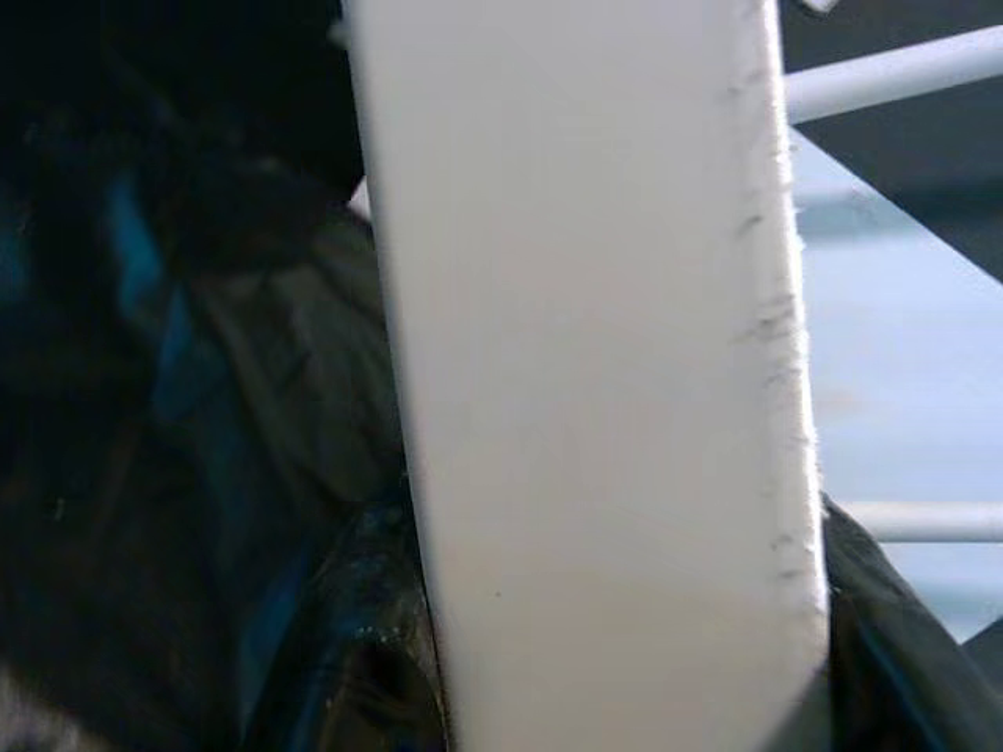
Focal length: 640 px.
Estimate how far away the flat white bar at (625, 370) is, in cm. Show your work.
Actual size ≈ 3.9 cm
Opposite edges: (402, 392), (806, 354)
Size in pixels = √((806 - 402)² + (392 - 354)²) = 406 px
Depth = focal length · actual size / size in pixels = 640 · 3.9 / 406 = 6.1 cm
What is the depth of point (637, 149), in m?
0.060
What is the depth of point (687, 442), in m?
0.059
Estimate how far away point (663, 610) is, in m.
0.061
